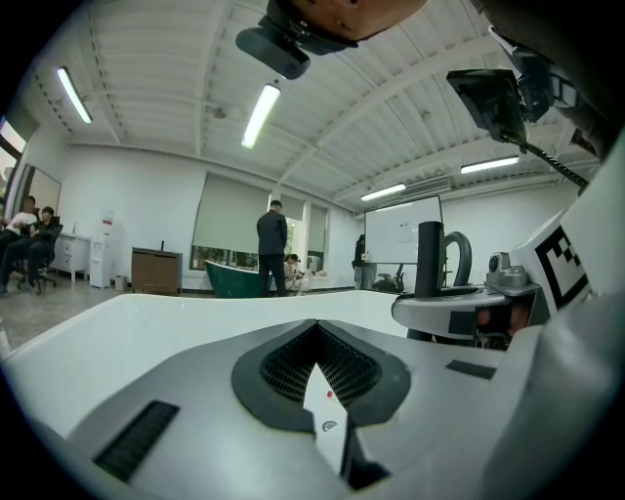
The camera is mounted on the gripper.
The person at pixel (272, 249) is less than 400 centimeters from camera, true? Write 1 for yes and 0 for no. 1
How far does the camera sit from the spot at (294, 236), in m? 3.83 meters
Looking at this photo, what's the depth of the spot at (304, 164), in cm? 290 centimeters
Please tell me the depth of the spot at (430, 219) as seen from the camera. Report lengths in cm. 159 centimeters
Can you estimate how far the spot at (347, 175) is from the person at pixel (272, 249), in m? 2.49 meters
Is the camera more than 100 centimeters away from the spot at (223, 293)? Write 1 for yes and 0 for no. 1
